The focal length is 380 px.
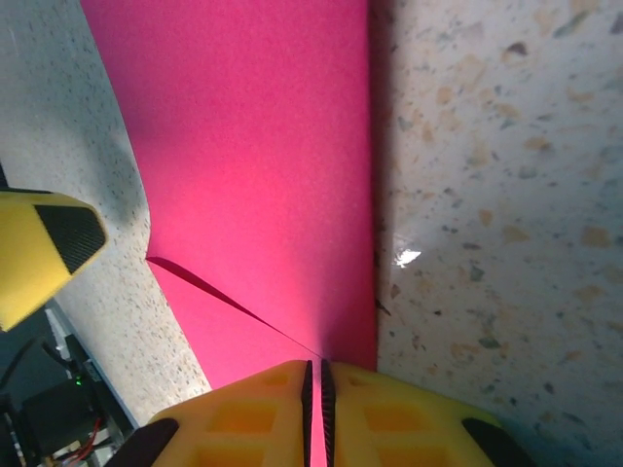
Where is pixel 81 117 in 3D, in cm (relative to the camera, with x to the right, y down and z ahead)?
(-11.5, -5.9, 18.7)

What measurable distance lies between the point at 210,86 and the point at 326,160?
0.038 metres

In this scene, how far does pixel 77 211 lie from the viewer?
0.462 feet

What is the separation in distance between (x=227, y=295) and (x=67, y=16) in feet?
0.464

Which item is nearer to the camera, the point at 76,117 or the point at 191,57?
the point at 191,57

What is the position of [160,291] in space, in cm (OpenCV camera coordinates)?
(-7.0, 2.5, 17.5)

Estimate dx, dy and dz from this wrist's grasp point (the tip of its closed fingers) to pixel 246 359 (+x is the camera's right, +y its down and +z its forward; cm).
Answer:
(-2.2, 0.4, 2.8)

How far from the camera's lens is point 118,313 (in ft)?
0.833

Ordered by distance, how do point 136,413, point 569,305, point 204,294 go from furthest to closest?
point 136,413
point 204,294
point 569,305

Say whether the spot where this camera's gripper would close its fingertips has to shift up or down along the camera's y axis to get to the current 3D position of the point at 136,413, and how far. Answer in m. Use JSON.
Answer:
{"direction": "down", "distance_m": 0.114}

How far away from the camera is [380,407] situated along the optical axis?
6.9 centimetres

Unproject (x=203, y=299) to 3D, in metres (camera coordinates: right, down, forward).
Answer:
(-0.036, 0.021, 0.127)

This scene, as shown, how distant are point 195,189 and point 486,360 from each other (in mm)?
85

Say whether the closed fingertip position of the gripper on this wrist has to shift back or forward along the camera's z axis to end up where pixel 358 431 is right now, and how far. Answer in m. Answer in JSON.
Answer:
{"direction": "back", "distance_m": 0.034}

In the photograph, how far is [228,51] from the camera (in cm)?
8.0

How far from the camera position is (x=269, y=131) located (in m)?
0.079

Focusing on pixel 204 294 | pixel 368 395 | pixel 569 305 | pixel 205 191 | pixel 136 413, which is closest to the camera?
pixel 569 305

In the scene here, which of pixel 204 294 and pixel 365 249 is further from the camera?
pixel 204 294

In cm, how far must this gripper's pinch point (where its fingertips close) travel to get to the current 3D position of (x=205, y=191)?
5.8

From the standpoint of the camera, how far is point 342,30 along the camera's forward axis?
0.060 m

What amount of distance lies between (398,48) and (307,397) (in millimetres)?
67

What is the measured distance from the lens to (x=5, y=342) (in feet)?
2.034

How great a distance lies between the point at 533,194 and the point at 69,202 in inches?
6.04

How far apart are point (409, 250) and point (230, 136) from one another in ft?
0.164

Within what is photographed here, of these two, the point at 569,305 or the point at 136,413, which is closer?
the point at 569,305

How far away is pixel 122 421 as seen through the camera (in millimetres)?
361

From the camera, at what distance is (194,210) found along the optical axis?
0.113m
